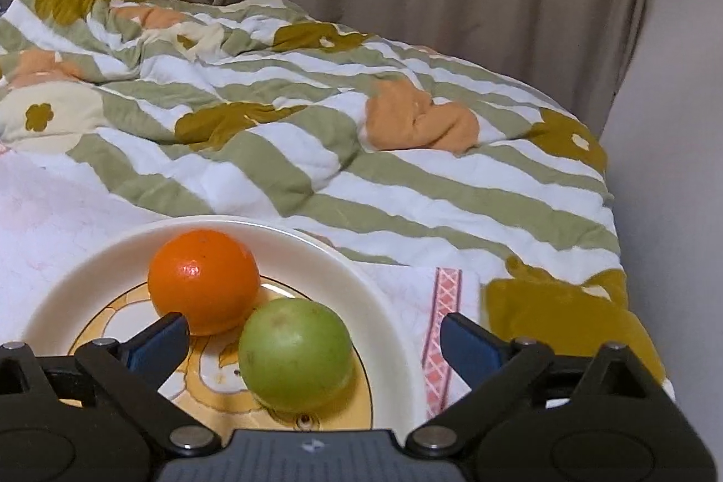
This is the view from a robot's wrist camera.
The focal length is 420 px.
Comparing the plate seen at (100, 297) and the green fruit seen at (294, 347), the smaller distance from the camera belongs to the green fruit.
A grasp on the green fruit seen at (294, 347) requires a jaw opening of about 50 millimetres.
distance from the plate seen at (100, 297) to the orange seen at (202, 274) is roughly 73 millimetres
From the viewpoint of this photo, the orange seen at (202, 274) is 192 millimetres away.
